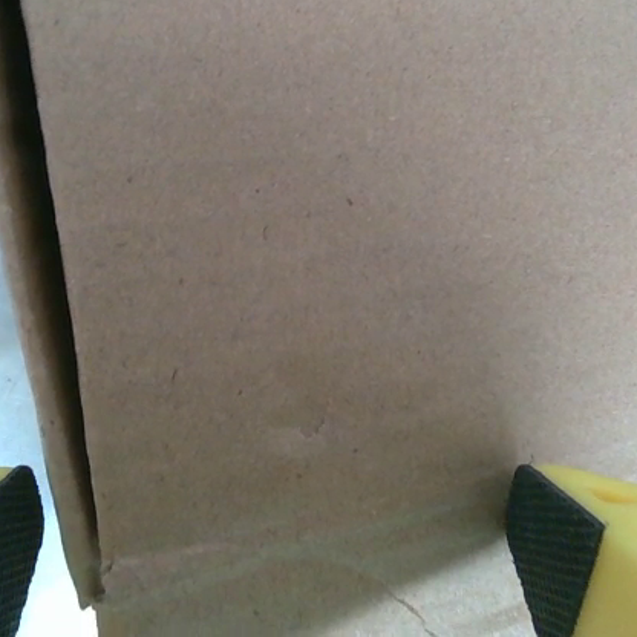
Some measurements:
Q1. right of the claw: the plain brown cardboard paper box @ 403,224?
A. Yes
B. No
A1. A

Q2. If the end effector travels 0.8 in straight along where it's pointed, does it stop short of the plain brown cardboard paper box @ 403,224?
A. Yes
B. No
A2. B

